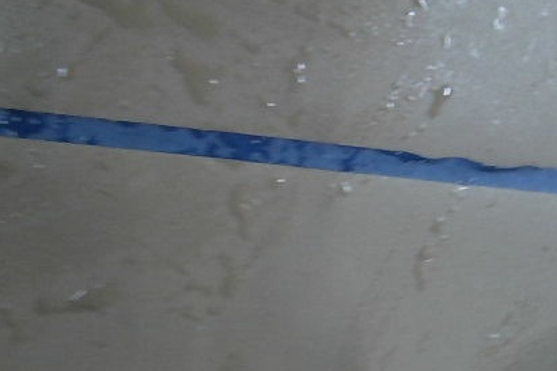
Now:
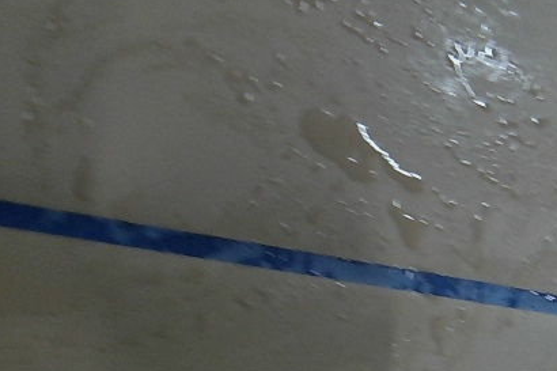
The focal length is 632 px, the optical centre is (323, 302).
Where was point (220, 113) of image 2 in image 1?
out of view
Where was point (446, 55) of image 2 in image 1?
out of view
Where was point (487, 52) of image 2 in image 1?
out of view
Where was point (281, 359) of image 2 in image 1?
[17, 244]
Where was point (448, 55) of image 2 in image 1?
out of view
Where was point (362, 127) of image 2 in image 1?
out of view
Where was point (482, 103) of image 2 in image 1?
out of view
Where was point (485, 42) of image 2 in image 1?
out of view
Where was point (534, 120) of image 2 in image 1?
out of view
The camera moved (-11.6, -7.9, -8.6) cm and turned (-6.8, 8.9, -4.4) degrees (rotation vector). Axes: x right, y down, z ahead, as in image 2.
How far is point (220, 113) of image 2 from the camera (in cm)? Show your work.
Match in image 1: out of view, so can't triangulate
Estimated depth ≈ 26.8 cm
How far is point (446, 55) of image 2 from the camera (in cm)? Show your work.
Match in image 1: out of view, so can't triangulate
Estimated depth ≈ 29.5 cm
